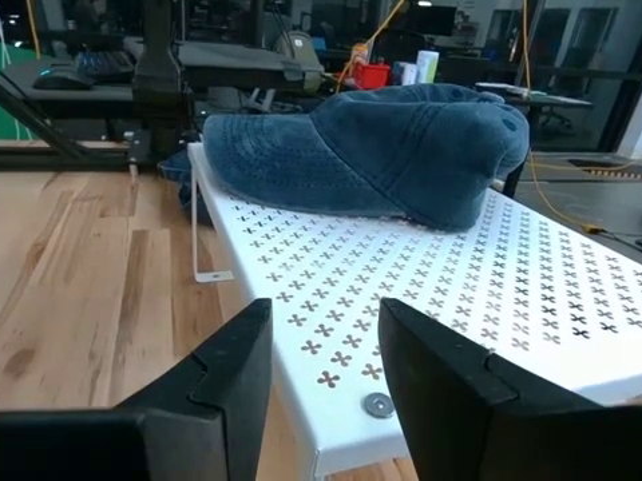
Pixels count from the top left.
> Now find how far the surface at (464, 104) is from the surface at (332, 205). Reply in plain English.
It's about 9.1 centimetres.
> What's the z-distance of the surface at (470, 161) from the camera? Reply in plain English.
Close to 24.4 centimetres.
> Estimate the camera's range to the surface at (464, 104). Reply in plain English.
The camera is 24.5 centimetres from the surface at (464, 104).
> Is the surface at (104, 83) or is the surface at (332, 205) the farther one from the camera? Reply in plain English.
The surface at (104, 83) is further.
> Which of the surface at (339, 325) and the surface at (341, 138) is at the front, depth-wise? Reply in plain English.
I'd say the surface at (339, 325).
